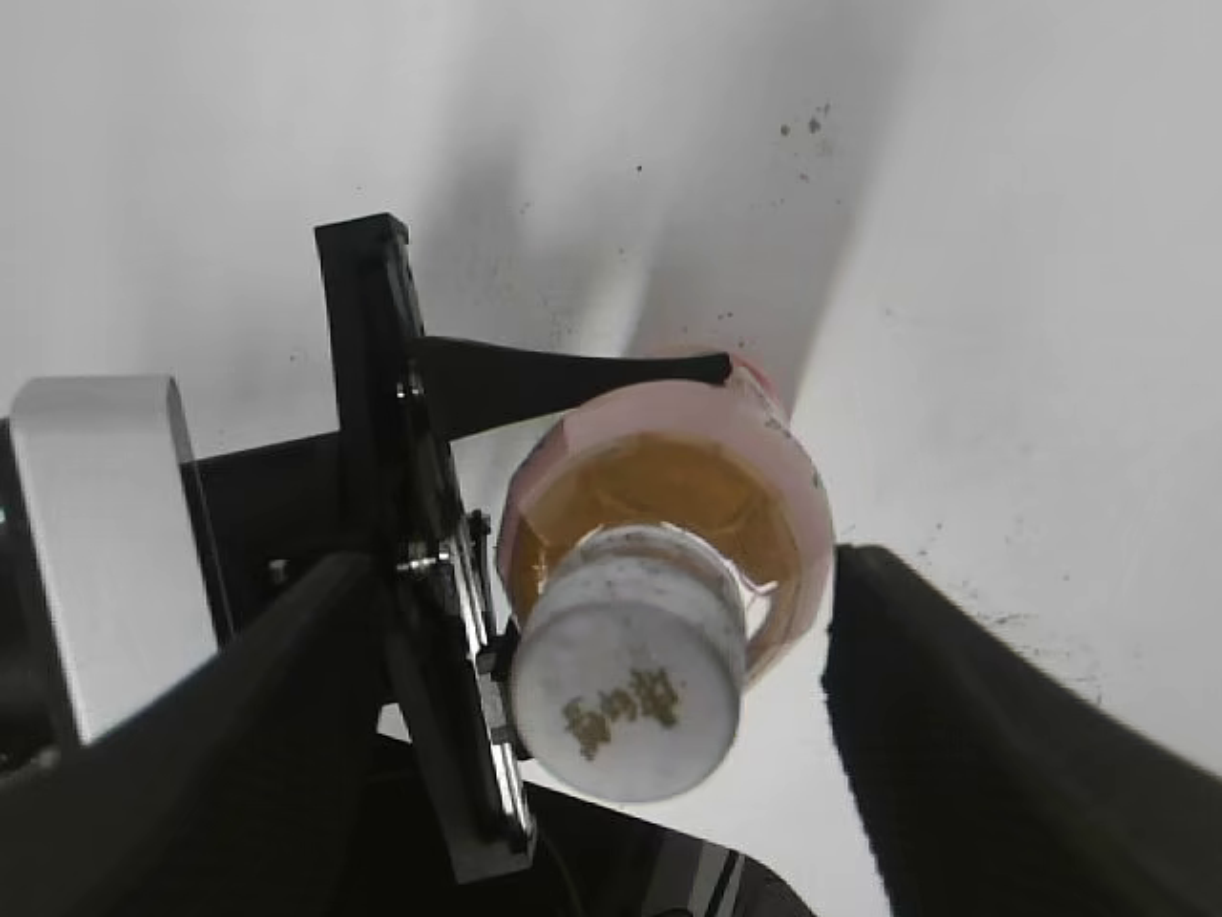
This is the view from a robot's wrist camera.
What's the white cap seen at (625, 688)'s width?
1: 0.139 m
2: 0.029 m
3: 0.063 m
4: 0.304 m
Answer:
2
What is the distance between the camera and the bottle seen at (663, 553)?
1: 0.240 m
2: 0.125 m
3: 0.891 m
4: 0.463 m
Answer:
2
